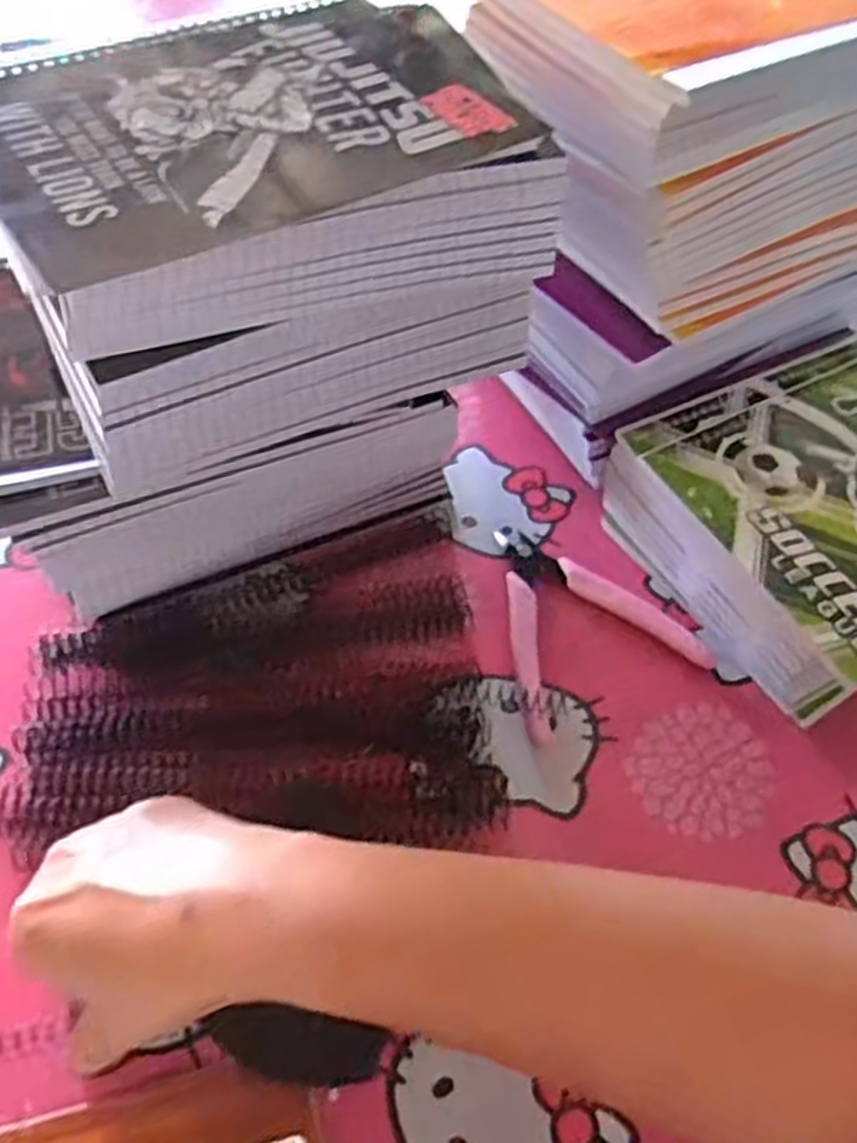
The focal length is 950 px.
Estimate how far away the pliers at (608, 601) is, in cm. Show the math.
Opposite edges: (510, 655), (713, 655)
True size across the line of sight ≈ 10.3 cm
Size in the image = 713 − 510 = 203 px
Depth = focal length × true size / size in the image = 950 × 10.3 / 203 = 48.2 cm
